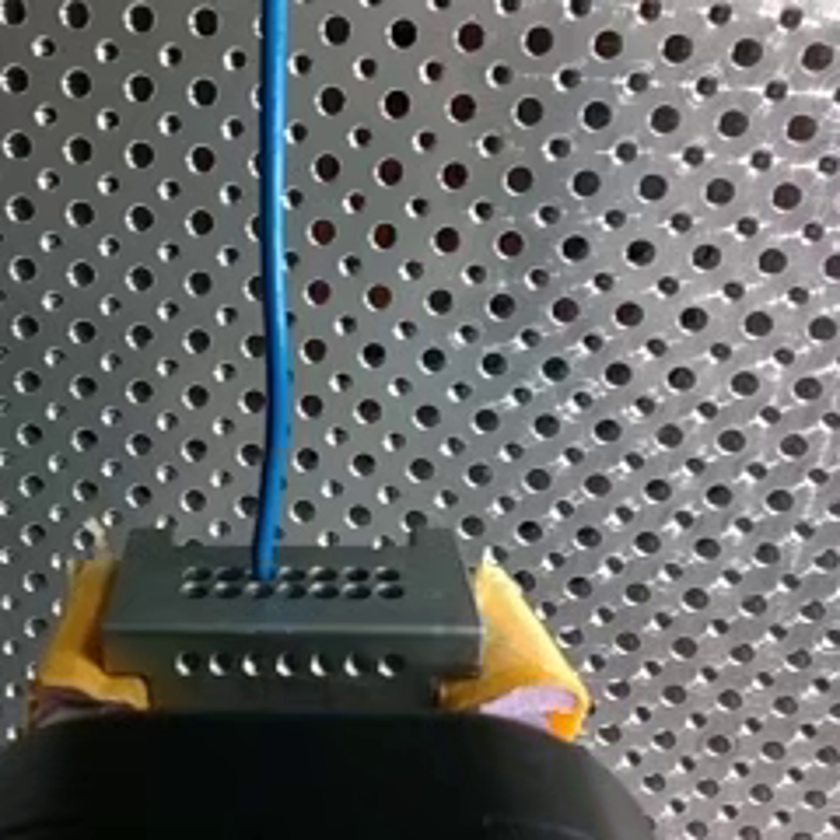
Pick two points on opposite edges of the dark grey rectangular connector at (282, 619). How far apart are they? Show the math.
True size ≈ 4.0 cm
Opposite edges: (106, 619), (477, 619)
Size in pixels = 477 - 106 = 371 px
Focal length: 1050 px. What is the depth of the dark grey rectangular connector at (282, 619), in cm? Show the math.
Depth = focal length × true size / size in pixels = 1050 × 4.0 / 371 = 11.3 cm
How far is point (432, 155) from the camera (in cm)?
32.9
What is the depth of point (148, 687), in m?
0.12
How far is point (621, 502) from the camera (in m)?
0.36
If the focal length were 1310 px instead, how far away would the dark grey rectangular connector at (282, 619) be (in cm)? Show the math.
Depth = focal length × true size / size in pixels = 1310 × 4.0 / 371 = 14.1 cm
